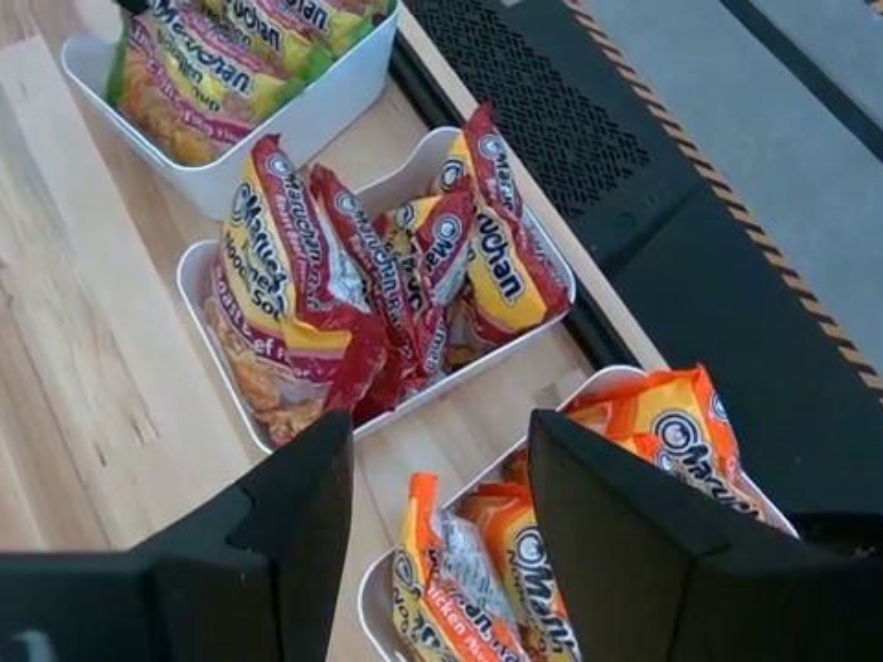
9 cm forward along the gripper axis — would that still leave it short of the packet near (295, 322)? Reply YES or NO. YES
Determine whether the gripper is lined up with the packet near (295, 322) to a tolerance of 3 cm. Reply YES or NO. NO
